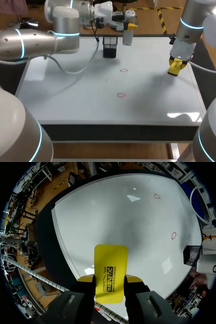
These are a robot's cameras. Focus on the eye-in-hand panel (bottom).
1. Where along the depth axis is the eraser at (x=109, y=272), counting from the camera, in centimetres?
9.0 centimetres
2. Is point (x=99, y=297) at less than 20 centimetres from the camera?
Yes
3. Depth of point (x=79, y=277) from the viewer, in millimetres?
178 millimetres
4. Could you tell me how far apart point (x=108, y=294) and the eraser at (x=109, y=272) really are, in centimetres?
3.7 centimetres
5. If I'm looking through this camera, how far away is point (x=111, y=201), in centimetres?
18.0 centimetres
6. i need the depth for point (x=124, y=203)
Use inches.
7.1 inches
